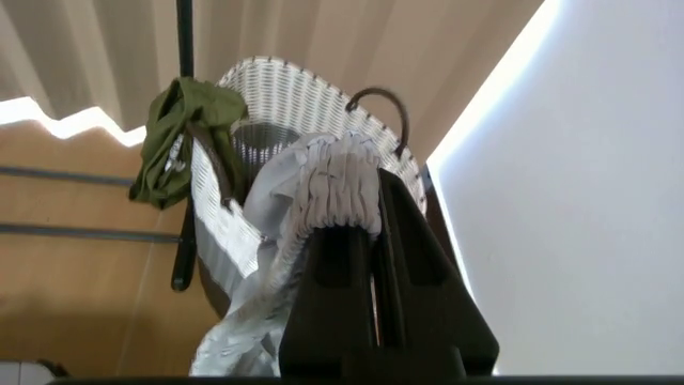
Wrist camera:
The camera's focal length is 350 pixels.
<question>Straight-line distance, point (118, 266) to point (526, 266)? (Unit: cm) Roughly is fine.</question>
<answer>91 cm</answer>
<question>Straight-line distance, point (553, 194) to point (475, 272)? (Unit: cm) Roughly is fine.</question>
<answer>31 cm</answer>
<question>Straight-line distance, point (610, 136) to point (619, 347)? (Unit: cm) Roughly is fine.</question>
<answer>37 cm</answer>
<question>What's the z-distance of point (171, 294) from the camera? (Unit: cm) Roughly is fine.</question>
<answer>75 cm</answer>
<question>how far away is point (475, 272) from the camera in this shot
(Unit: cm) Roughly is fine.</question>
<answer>94 cm</answer>
